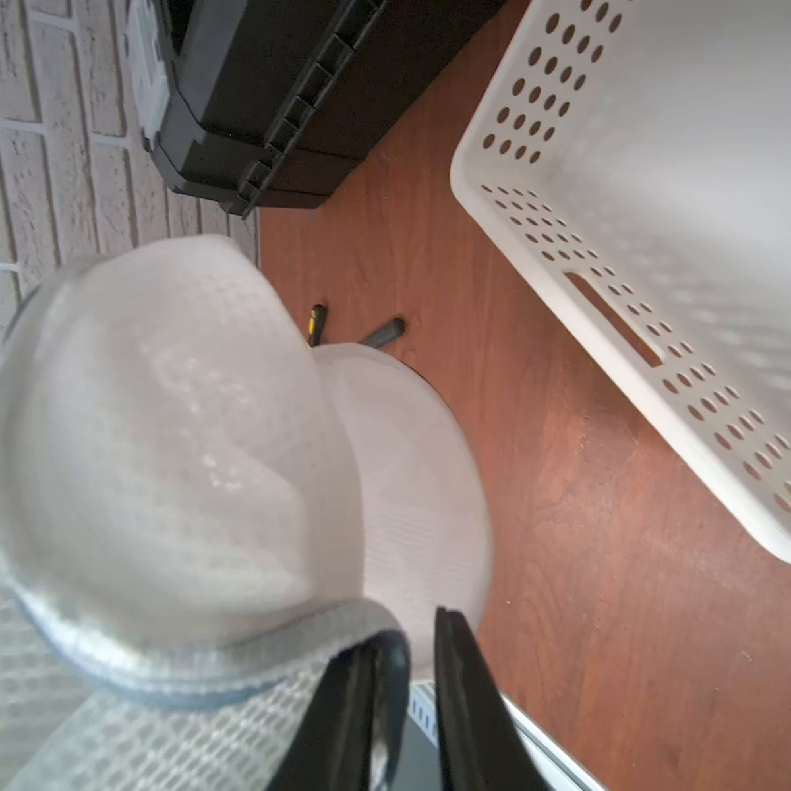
1. My fingers need to get to the white perforated basket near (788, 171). Left or right, up or down, forward or back, by how much each? Answer in a sentence.
Move 7.1 inches to the right, 3.1 inches up and 6.8 inches forward.
